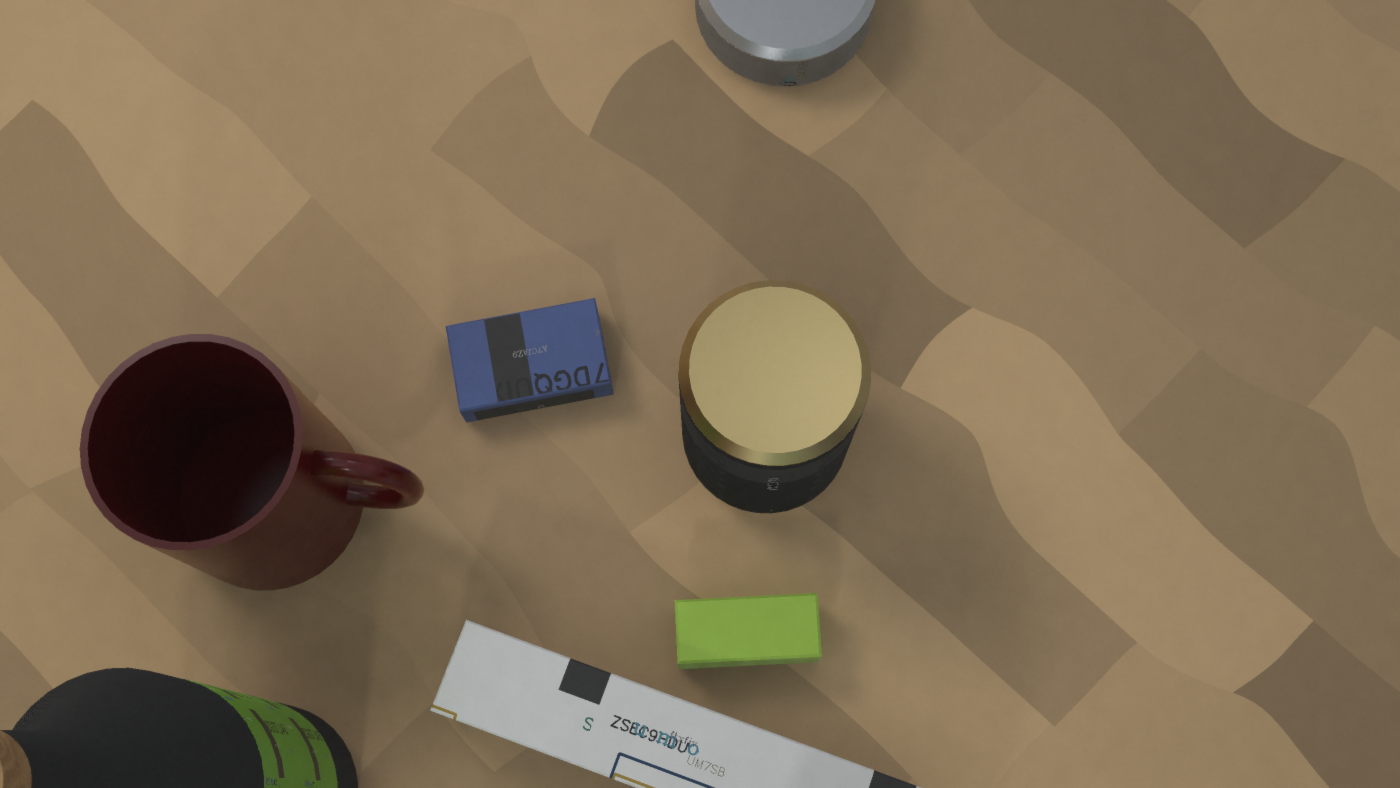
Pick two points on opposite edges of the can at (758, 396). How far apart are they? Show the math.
True size ≈ 7.1 cm
Edge pixels: (680, 396), (867, 396)
Size in the image = 867 - 680 = 187 px
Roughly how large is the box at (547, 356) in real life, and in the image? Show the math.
True size ≈ 6.7 cm
Edge pixels: (453, 374), (604, 346)
Size in the image = √((604 - 453)² + (374 - 346)²) = 154 px
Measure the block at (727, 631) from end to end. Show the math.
True size ≈ 6.0 cm
Edge pixels: (676, 634), (819, 627)
Size in the image = √((819 - 676)² + (634 - 627)²) = 143 px
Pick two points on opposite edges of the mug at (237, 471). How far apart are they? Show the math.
True size ≈ 7.7 cm
Edge pixels: (170, 556), (301, 391)
Size in the image = √((301 - 170)² + (556 - 391)²) = 211 px
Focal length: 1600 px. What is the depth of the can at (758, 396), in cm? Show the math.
Distance = focal length × true size / size in the image = 1600 × 7.1 / 187 = 60.7 cm
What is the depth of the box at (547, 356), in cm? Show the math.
Distance = focal length × true size / size in the image = 1600 × 6.7 / 154 = 69.6 cm
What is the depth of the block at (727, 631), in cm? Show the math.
Distance = focal length × true size / size in the image = 1600 × 6.0 / 143 = 67.1 cm
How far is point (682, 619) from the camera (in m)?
0.670
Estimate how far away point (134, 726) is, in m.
0.475
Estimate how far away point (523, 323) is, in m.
0.709
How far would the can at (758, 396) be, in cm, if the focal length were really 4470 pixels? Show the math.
Distance = focal length × true size / size in the image = 4470 × 7.1 / 187 = 169.7 cm
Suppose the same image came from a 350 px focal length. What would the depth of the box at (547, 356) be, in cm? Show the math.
Distance = focal length × true size / size in the image = 350 × 6.7 / 154 = 15.2 cm
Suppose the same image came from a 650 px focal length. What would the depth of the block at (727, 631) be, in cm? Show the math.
Distance = focal length × true size / size in the image = 650 × 6.0 / 143 = 27.3 cm
